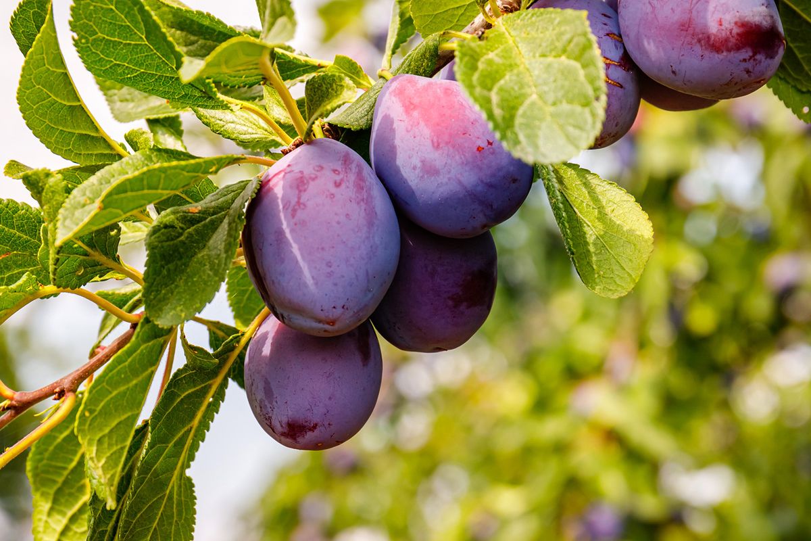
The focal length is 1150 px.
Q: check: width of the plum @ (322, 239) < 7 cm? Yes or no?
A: yes
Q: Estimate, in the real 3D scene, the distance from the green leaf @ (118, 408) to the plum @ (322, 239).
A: roughly 7 cm
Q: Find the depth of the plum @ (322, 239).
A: roughly 28 cm
